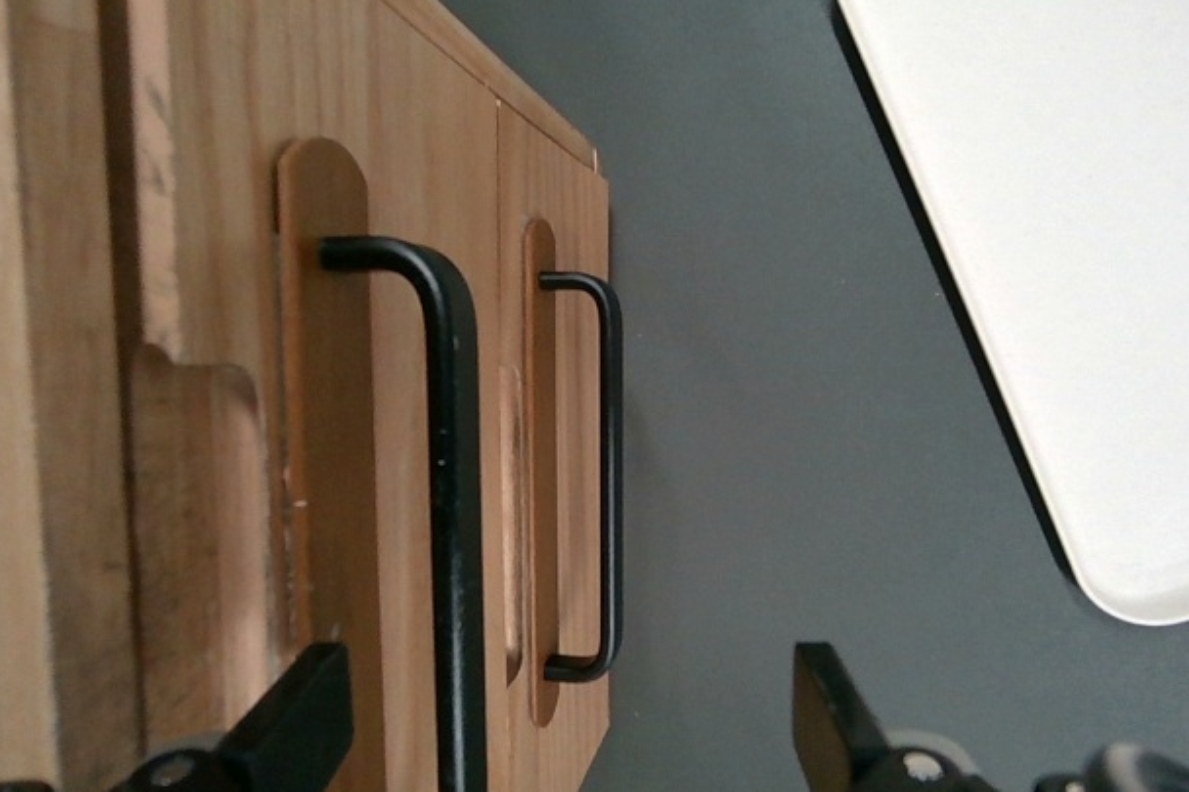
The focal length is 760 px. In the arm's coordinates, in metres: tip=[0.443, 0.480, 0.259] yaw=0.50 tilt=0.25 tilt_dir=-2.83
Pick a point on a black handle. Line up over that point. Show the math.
Black handle: pixel (566, 669)
Going straight down, the gripper lands at: (718, 451)
Error right in the image ~ -0.048 m
Error up in the image ~ -0.073 m
Image right, in the arm's axes = (cos(yaw), sin(yaw)) = (cos(0.50), sin(0.50)) = (0.878, 0.479)
Image up, in the arm's axes = (-sin(yaw), cos(yaw)) = (-0.479, 0.878)
Move = error right * image right + error up * image up = -0.048 * (0.878, 0.479) + (-0.073) * (-0.479, 0.878) = (-0.007, -0.087) m
New position = tip + move = (0.443, 0.480) + (-0.007, -0.087) = (0.436, 0.393) m
Distance to move = sqrt((-0.007)**2 + (-0.087)**2) = 0.087 m
Lined up before the move (within 0.02 m)? 0.087 >= 0.02, so no
